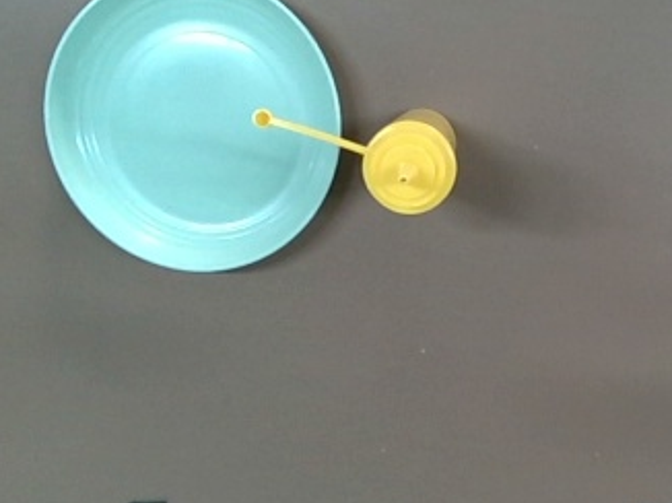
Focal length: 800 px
Prompt: Compare point (x=25, y=409) with point (x=149, y=56): which one is closer to the camera? Tell me briefly.
Response: Looks like point (x=149, y=56).

Prompt: What's the distance from my viewpoint to point (x=574, y=456)? Tell me briefly.
Response: 567 mm from the camera.

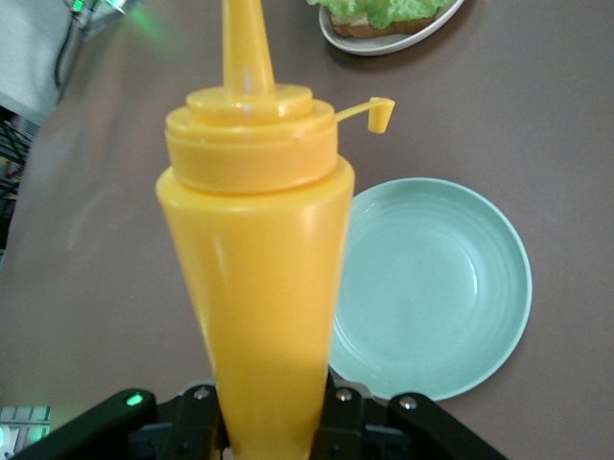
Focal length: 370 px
Prompt: Compare point (x=150, y=122) with point (x=97, y=315): which one is closer to the camera? Tell me briefly.
Response: Looks like point (x=97, y=315).

Prompt: What's the distance from my viewpoint to point (x=150, y=172)? Tell me briefly.
Response: 593 mm from the camera.

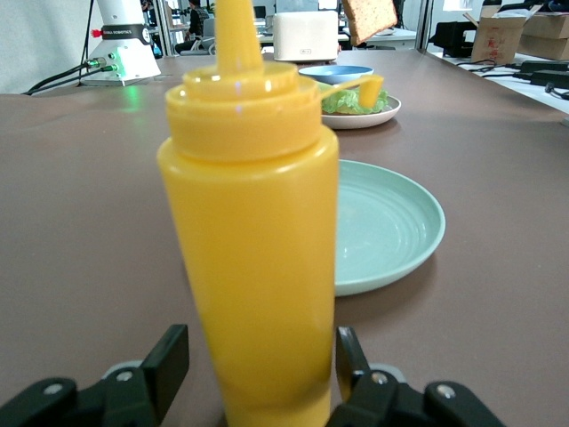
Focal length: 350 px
Prompt: Compare point (x=487, y=326) with point (x=35, y=158): which one is closer to the camera? Tell me briefly.
Response: Looks like point (x=487, y=326).

Prompt: What's the distance from my viewpoint to point (x=498, y=118)? Tell me briefly.
Response: 574 mm from the camera.

